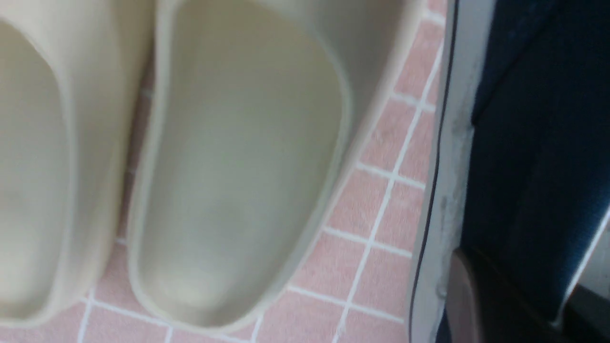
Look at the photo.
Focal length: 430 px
> Identify the one closer to the camera: point (x=250, y=31) or point (x=19, y=302). Return JSON.
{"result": "point (x=250, y=31)"}
> How far off is point (x=229, y=143) from whoever took this picture? Measure in cm. Return JSON.
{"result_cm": 21.6}
> What's the distance between point (x=16, y=77) and point (x=288, y=277)? Measure in cm. Return JSON.
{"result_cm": 16.0}
> Along the viewing direction, how far away is point (x=16, y=77)? Measure in cm. Return JSON.
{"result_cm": 20.3}
> Checking: how far is point (x=19, y=302) from point (x=46, y=166)? Measure in cm. Return JSON.
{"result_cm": 7.9}
> What is the distance between the camera and point (x=46, y=166)? Measure in cm. Return JSON.
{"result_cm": 21.5}
> what depth is point (x=288, y=277) at
Measure in cm. Return JSON.
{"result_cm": 21.8}
